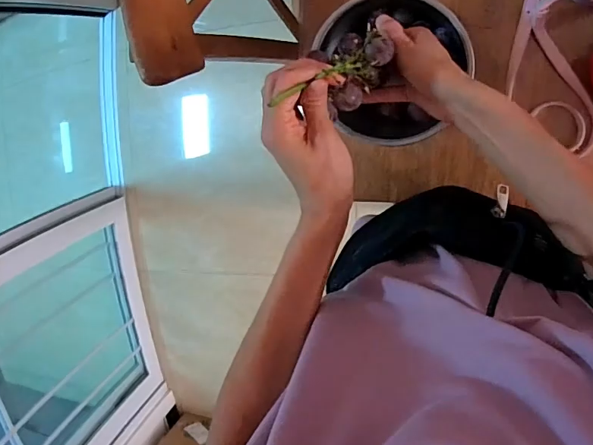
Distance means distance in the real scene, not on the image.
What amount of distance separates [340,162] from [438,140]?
0.806 feet

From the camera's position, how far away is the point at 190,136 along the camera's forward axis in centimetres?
339.2

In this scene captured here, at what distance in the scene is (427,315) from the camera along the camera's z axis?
0.327 meters

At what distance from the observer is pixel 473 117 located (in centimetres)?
35.5

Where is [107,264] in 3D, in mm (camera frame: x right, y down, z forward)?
(-667, 119, 1545)

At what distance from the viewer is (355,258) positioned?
1.515 feet

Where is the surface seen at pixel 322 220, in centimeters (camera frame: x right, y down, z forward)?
(2.0, -0.2, 36.0)

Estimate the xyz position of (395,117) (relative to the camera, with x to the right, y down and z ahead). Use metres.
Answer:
(0.109, -0.124, 0.530)

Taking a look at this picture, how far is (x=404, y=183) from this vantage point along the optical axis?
0.575 metres

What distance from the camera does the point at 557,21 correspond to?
1.510 ft

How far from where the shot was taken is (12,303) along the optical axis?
4.639 ft

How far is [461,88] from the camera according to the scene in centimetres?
34.9

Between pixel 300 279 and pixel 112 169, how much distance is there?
1384 millimetres

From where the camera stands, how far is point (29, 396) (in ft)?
6.653
